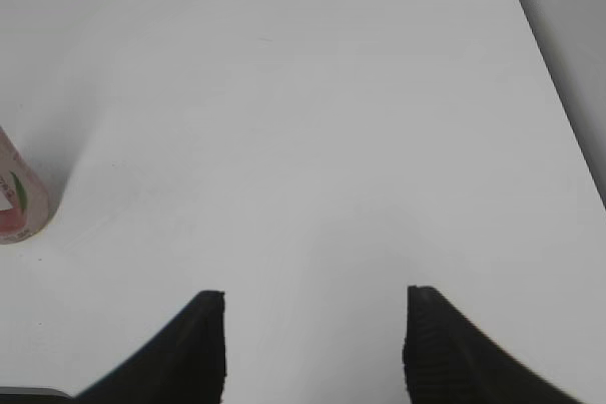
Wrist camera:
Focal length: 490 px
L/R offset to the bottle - Left: 22.4 cm
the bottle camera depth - 38.5 cm
